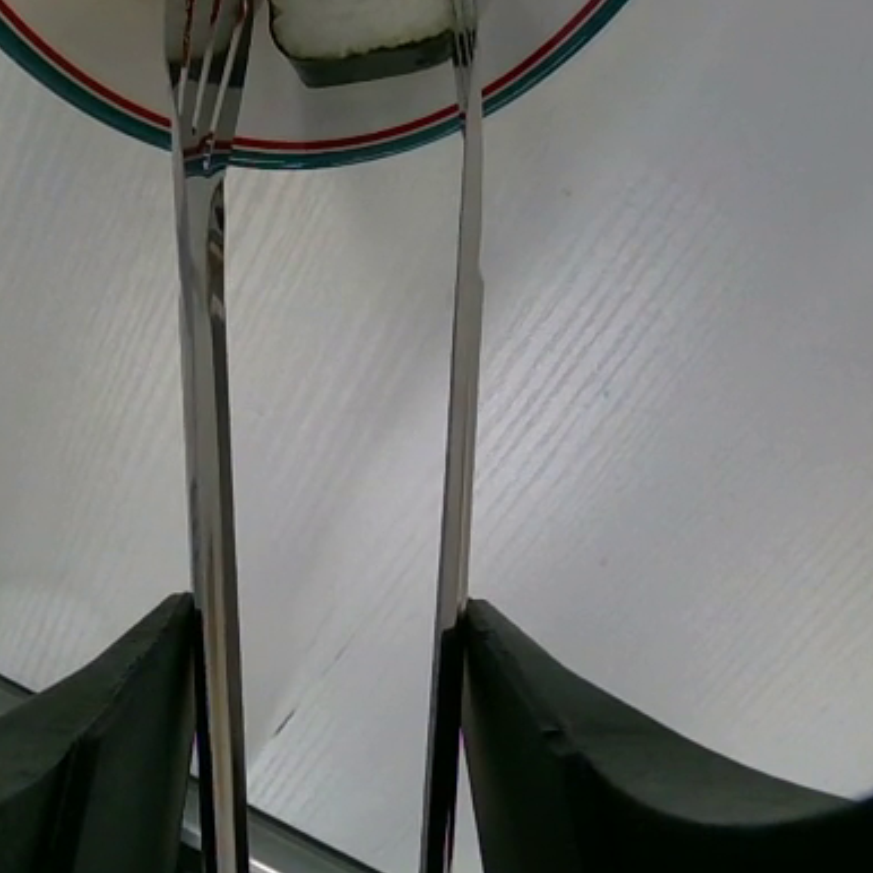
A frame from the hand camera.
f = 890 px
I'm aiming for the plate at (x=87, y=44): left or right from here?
For the plate at (x=87, y=44), it's left.
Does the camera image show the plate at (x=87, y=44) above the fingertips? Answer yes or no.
Yes.
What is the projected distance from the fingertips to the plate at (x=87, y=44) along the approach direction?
The plate at (x=87, y=44) is 13.9 cm ahead.
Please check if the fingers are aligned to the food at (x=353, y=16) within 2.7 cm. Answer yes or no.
No.
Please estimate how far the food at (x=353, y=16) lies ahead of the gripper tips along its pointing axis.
Approximately 12.3 cm.
